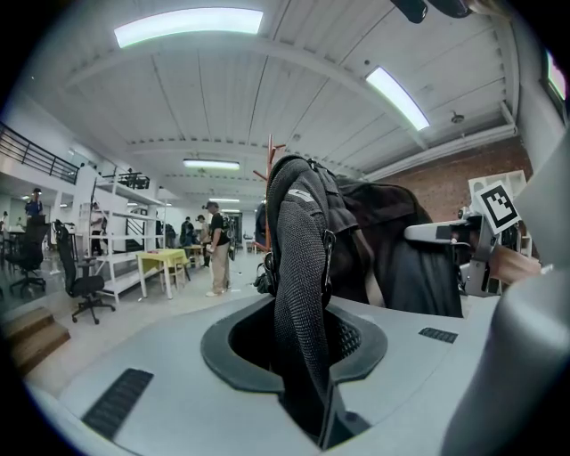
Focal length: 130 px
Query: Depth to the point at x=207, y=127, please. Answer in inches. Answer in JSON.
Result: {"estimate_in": 72.1}
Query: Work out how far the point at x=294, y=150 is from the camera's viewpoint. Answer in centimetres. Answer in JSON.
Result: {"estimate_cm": 275.7}
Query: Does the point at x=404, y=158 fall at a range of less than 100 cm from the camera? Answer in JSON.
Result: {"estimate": false}
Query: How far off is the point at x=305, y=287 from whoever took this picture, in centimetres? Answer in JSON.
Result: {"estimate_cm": 7.3}
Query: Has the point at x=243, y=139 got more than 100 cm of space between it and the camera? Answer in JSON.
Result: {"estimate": true}
